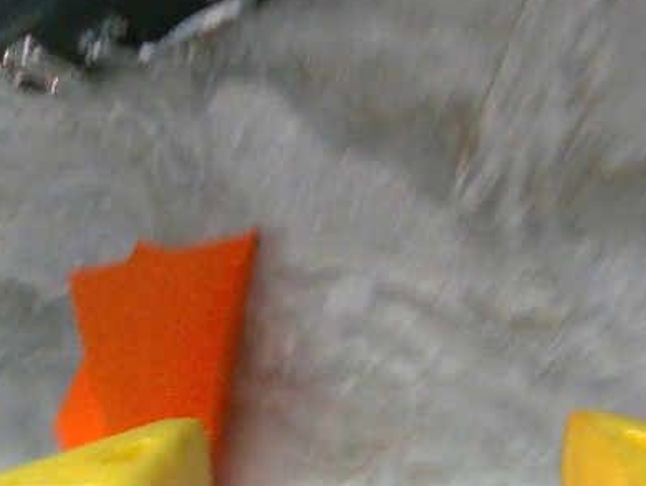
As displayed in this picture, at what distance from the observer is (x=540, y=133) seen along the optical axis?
0.811ft

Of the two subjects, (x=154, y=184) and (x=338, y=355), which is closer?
(x=338, y=355)

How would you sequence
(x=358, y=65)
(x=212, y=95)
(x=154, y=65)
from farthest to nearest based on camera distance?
(x=154, y=65)
(x=212, y=95)
(x=358, y=65)

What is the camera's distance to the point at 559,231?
23.5 centimetres

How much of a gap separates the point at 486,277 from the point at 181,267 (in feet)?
0.494

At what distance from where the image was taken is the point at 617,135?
0.754 ft

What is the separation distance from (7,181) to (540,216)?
38.0cm

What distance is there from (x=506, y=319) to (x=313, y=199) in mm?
110

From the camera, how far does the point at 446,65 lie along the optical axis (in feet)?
0.915

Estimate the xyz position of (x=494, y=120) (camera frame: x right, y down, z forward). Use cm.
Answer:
(7.1, -5.1, 26.0)

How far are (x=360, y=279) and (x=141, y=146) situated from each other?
0.588ft

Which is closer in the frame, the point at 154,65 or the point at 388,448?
the point at 388,448

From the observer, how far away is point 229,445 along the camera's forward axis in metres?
0.304

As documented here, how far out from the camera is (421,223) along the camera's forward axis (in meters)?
0.270

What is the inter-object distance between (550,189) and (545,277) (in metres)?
0.034

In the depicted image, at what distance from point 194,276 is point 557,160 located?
17.6cm

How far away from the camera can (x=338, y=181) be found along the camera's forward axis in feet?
0.984

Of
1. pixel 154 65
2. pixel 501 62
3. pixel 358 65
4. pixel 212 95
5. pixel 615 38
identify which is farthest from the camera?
pixel 154 65

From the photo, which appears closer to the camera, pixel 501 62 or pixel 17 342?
pixel 501 62

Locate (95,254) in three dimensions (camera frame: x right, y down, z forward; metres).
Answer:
(-0.133, 0.006, 0.393)

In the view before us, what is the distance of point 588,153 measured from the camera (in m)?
0.235

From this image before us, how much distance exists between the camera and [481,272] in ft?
0.821

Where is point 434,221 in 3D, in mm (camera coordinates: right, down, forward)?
(47, -9, 267)
